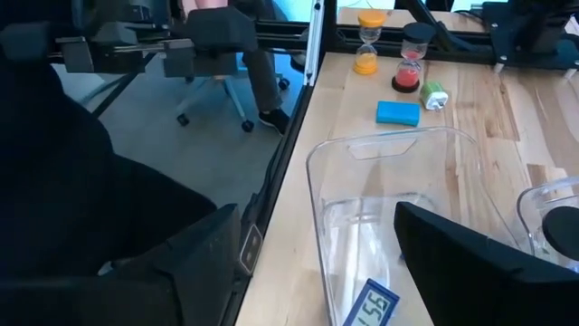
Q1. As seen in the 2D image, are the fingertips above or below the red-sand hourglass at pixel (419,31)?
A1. below

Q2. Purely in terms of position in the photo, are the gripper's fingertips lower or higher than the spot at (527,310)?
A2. higher

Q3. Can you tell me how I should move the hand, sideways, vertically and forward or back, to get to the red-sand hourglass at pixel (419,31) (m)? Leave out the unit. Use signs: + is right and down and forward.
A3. (+0.172, -0.087, +0.374)

